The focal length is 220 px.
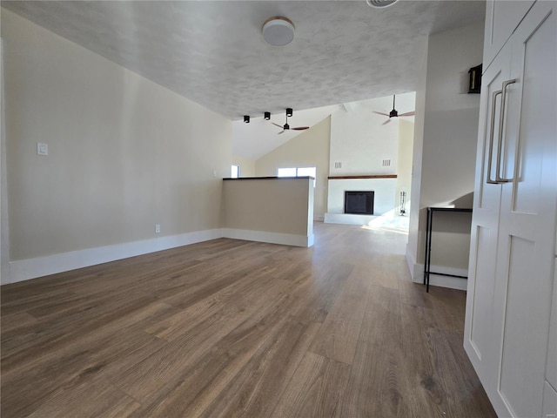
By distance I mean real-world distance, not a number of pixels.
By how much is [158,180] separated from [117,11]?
182 cm

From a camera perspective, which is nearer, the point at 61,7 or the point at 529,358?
the point at 529,358

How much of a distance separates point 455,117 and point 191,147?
340 centimetres

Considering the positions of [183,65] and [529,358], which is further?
[183,65]

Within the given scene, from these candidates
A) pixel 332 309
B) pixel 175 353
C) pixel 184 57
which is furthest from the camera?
pixel 184 57

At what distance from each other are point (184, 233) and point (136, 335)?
2.42 metres

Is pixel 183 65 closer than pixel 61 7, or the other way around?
pixel 61 7

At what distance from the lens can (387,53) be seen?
2.34 m

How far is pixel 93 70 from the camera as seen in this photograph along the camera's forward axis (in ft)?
7.83

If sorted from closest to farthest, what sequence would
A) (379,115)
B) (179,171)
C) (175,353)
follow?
(175,353) < (179,171) < (379,115)

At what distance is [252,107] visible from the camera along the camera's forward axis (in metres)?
3.88

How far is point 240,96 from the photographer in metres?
3.42

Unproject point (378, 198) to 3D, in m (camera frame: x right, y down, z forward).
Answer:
(3.06, -0.33, 6.84)

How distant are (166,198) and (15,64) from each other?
1840 mm

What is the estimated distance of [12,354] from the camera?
1.08 metres

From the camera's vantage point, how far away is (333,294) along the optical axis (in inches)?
72.1

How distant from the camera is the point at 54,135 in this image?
2.14 metres

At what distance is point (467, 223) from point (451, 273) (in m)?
0.48

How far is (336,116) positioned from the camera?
7414 millimetres

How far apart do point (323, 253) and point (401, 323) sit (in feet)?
5.71

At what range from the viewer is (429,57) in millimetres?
2098

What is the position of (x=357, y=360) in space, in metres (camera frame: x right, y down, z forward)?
(0.39, 0.74, 1.09)

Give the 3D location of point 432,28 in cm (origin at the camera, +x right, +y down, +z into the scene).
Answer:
(136, -160, 198)
